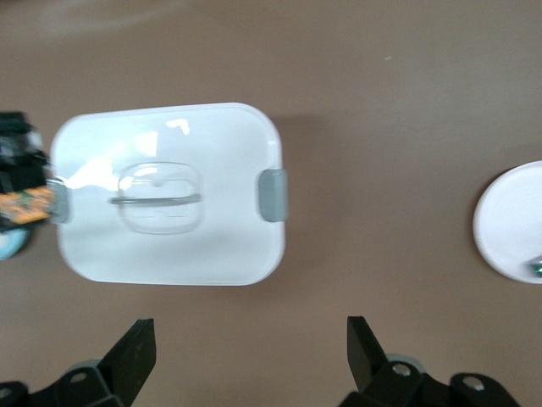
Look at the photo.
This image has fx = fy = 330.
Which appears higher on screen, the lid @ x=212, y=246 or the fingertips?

The lid @ x=212, y=246

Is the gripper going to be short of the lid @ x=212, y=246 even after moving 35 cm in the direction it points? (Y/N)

N

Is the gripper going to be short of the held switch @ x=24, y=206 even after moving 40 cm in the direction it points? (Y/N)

N

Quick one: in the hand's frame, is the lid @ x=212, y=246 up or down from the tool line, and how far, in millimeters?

Down: 28 mm

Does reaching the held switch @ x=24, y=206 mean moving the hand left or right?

Left

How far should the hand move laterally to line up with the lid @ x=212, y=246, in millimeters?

Left: 67 mm

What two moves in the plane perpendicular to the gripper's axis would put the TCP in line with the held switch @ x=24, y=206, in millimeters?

Left: 255 mm; up: 36 mm

